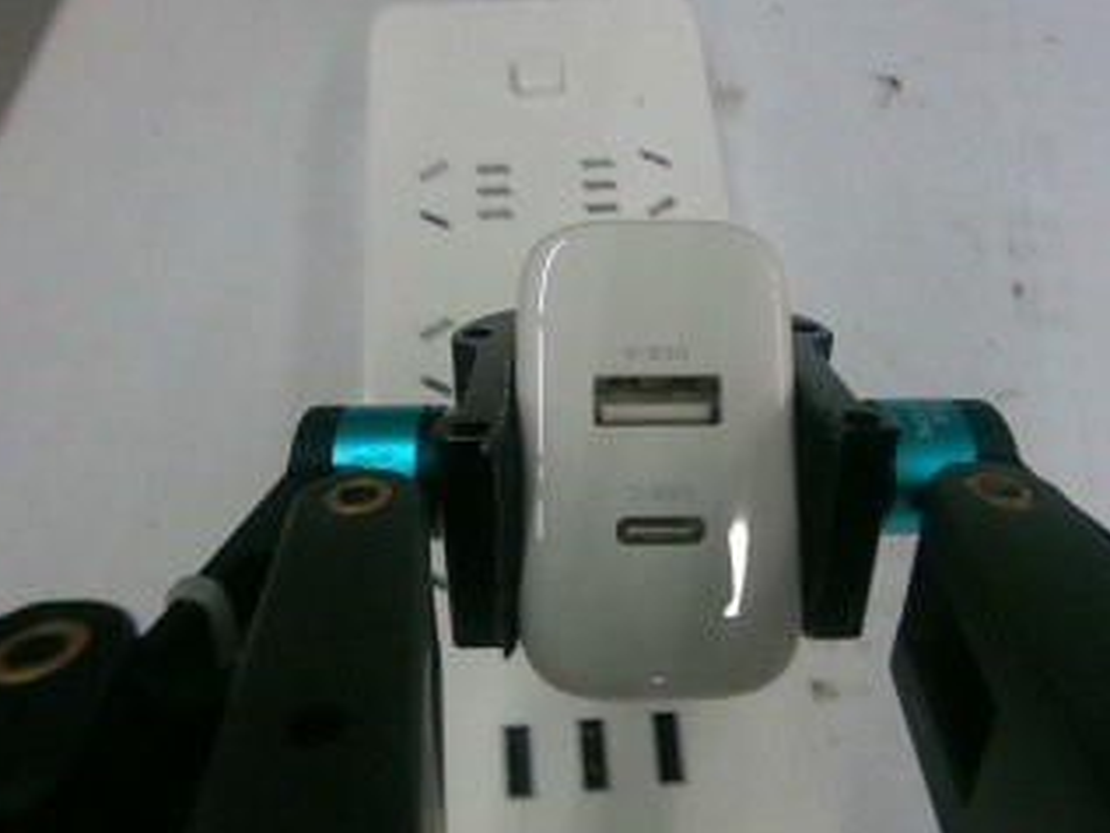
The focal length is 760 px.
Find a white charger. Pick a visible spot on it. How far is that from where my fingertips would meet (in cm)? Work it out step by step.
Where the fingertips would meet: at (634, 459), depth ~ 11.2 cm
White charger: at (653, 313), depth ~ 9.6 cm
Ahead = object depth - fingertip depth = 9.6 - 11.2 = -1.6 cm
Right of the fingertips ~ 0.1 cm
Down from the fingertips ~ -1.9 cm
Straight-line distance = sqrt(ahead**2 + right**2 + down**2) = sqrt((-1.6)**2 + 0.1**2 + (-1.9)**2) = 2.5 cm
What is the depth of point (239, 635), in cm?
7.3
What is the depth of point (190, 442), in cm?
19.0
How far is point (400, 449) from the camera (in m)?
0.091
